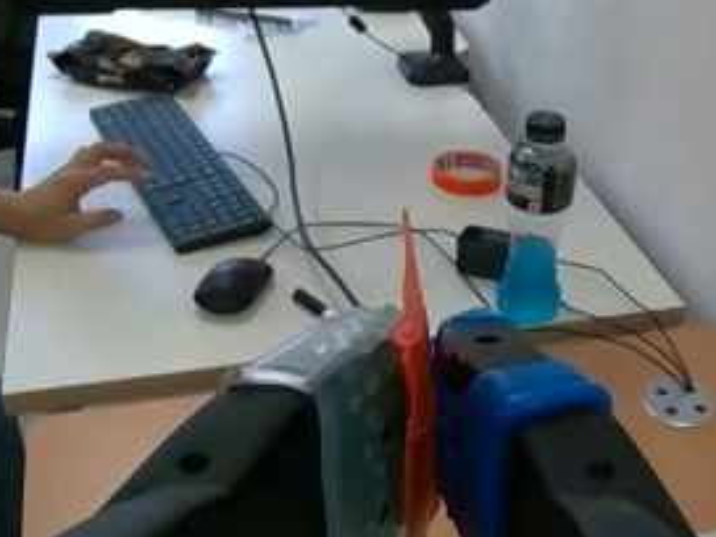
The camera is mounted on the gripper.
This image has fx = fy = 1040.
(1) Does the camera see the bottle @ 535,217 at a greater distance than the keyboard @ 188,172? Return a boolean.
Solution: false
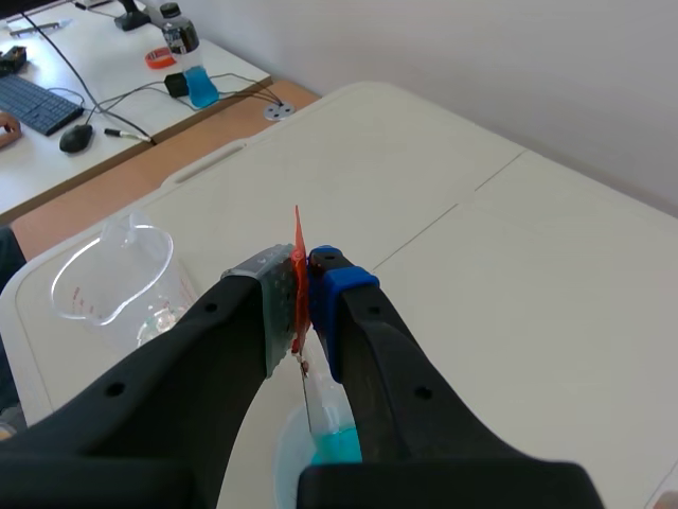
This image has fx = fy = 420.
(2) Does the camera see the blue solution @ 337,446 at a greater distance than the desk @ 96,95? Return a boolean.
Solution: false
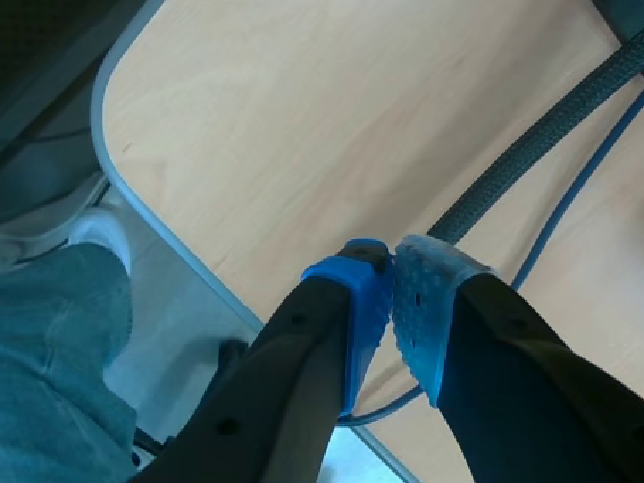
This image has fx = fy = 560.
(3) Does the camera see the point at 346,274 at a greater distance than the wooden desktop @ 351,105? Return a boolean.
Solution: false
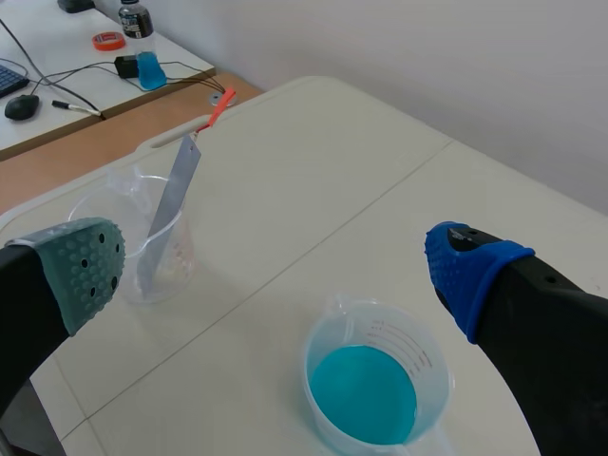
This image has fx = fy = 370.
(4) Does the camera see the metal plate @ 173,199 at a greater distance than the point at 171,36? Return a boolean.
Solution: false
